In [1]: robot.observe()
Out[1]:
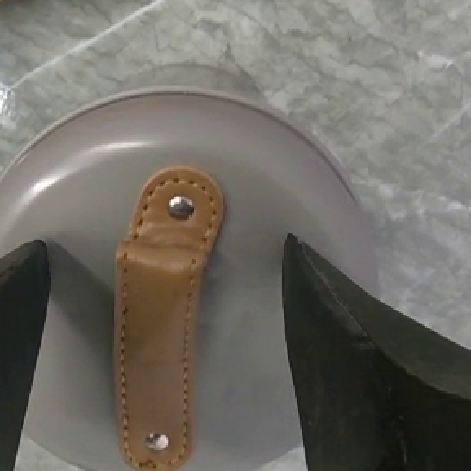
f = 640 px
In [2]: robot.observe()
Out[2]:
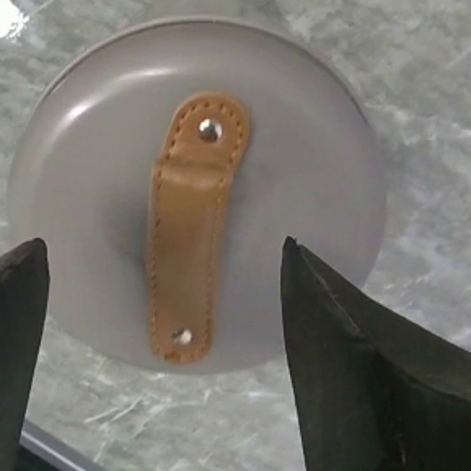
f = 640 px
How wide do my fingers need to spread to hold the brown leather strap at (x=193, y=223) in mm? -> 19 mm
